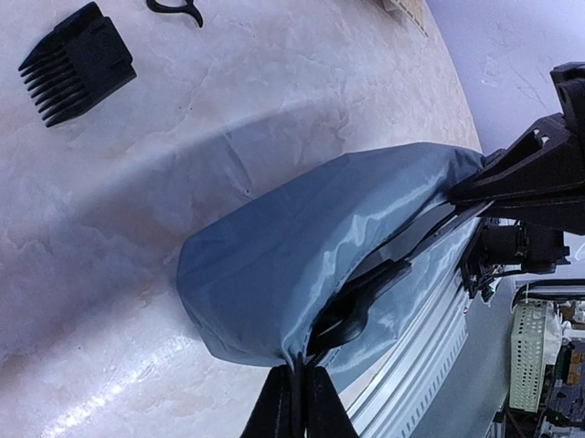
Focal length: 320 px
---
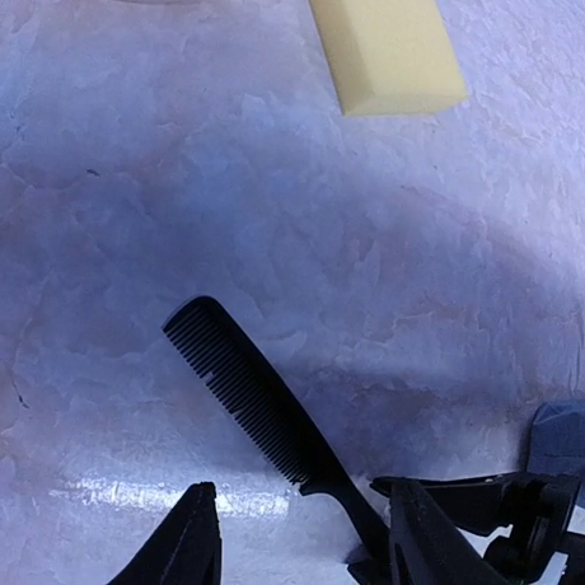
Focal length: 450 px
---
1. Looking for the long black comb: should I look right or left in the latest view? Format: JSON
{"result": "left"}
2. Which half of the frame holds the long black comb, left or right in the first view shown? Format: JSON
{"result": "left"}
